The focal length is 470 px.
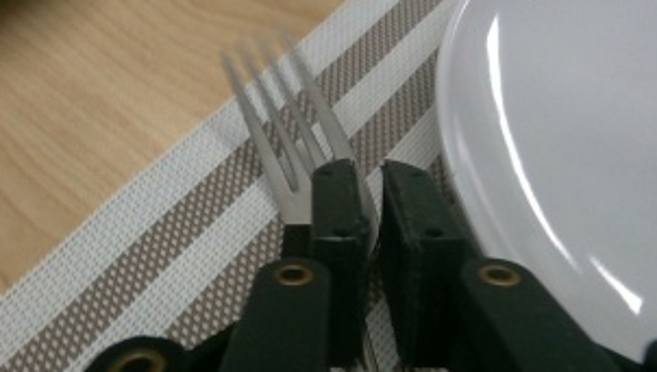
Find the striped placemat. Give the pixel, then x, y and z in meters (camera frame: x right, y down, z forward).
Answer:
[192, 225], at (-0.035, 0.010, 0.123)

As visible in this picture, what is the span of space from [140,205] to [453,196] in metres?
0.083

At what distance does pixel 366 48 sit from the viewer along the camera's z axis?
15.3cm

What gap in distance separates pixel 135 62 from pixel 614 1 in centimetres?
16.1

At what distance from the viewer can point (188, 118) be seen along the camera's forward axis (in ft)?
0.458

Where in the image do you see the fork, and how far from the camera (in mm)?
(294,116), 139 mm

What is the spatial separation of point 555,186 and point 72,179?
5.16 inches

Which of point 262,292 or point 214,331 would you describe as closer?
point 262,292

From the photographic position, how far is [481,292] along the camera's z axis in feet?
0.218

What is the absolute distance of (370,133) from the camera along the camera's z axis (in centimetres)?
13.7

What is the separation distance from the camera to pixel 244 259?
118 millimetres

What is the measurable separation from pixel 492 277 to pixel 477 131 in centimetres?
6.0

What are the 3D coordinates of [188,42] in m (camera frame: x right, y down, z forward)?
(-0.047, -0.048, 0.155)

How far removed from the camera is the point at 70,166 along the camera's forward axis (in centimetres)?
13.1

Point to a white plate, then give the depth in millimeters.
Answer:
(627,127), 136 millimeters

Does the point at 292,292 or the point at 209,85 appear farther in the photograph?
the point at 209,85

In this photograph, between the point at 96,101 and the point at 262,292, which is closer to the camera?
the point at 262,292

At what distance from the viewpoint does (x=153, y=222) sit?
0.123 m

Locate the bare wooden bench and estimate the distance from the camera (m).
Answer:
(29,105), 0.141 m

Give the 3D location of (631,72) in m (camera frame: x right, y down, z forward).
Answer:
(0.094, -0.035, 0.145)

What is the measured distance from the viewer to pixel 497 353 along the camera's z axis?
0.059 metres
